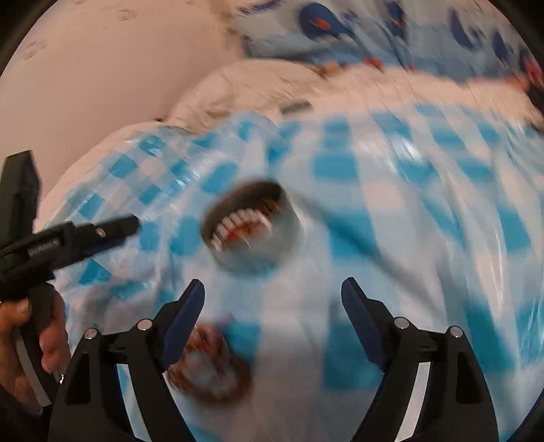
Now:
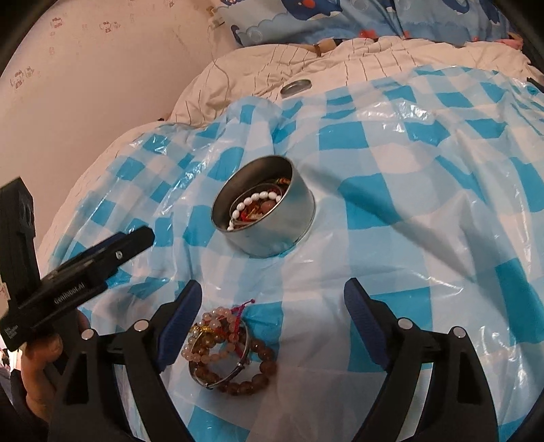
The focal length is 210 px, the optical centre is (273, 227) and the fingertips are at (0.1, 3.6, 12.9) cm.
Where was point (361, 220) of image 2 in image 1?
[343, 252]
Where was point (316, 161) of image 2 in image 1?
[308, 191]
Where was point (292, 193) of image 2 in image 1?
[280, 217]
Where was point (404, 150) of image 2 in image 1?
[393, 188]
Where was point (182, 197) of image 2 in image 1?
[172, 205]
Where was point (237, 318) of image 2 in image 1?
[217, 332]
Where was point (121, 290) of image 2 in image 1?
[101, 289]
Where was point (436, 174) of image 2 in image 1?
[419, 216]
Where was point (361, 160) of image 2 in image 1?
[351, 194]
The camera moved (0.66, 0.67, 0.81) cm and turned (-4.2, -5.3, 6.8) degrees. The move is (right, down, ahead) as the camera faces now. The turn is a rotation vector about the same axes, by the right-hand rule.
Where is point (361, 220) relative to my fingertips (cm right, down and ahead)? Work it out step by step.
Same point in image 1: (343, 252)
Lens distortion: small
Without the rotation = (343, 252) rotated by (4.2, 5.3, -6.8) degrees = (367, 227)
Shift in y = 227 − 220 = 7 px, too small to triangulate
Estimated depth ≈ 16.3 cm
Right of the camera ≈ 7.3 cm
Down from the camera ≈ -0.6 cm
Offset = (right, down, depth) − fingertips = (7.3, -0.6, 16.3) − (0.1, 3.6, 12.9) = (7.2, -4.2, 3.4) cm
Would the fingertips close on that exact spot? no
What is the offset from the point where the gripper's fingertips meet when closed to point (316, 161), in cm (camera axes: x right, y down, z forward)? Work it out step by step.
Same point in image 1: (308, 191)
Lens distortion: small
Without the rotation = (308, 191) rotated by (4.2, 5.3, -6.8) degrees = (323, 169)
Shift in y = 169 − 161 = 8 px, too small to triangulate
Estimated depth ≈ 20.8 cm
Right of the camera ≈ 4.5 cm
Down from the camera ≈ -6.9 cm
Offset = (right, down, depth) − fingertips = (4.5, -6.9, 20.8) − (0.1, 3.6, 12.9) = (4.4, -10.5, 7.9) cm
Would the fingertips close on that exact spot? no
